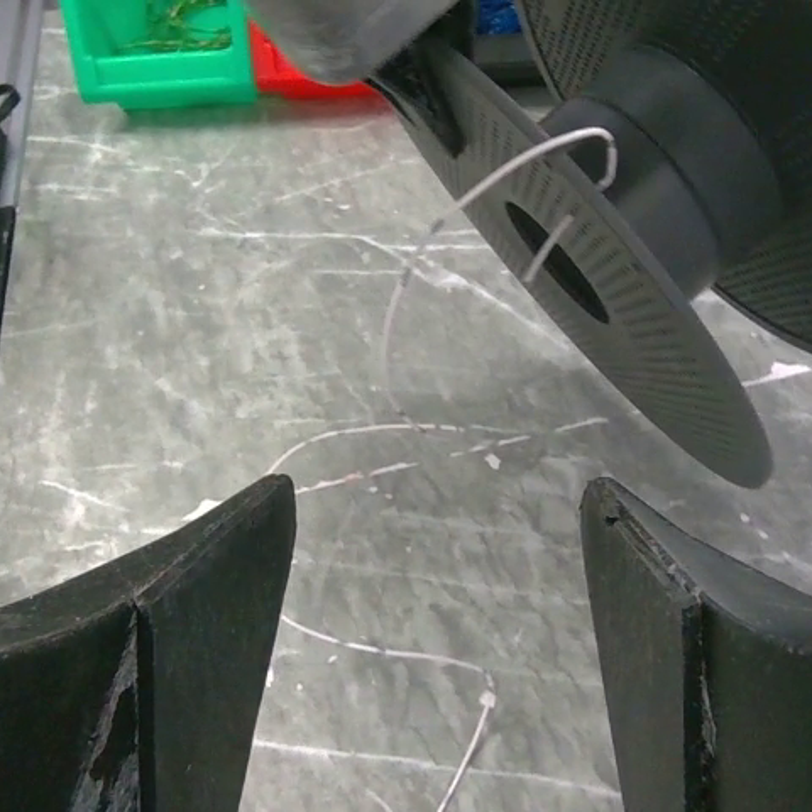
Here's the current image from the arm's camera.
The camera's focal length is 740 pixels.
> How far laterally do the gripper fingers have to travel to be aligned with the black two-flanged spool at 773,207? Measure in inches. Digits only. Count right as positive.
4
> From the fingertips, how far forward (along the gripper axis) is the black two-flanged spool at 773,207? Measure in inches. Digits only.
4
